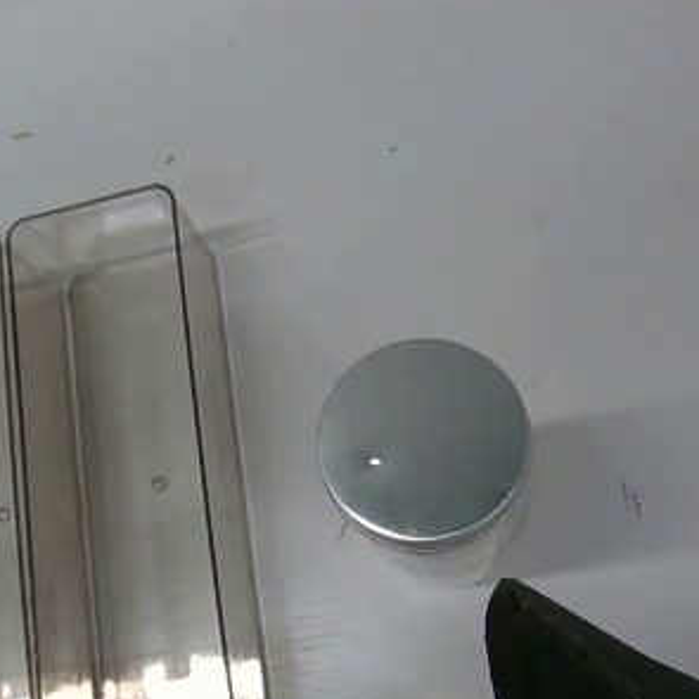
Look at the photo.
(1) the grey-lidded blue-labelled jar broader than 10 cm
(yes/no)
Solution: no
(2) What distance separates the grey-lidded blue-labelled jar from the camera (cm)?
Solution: I'd estimate 25.2 cm.
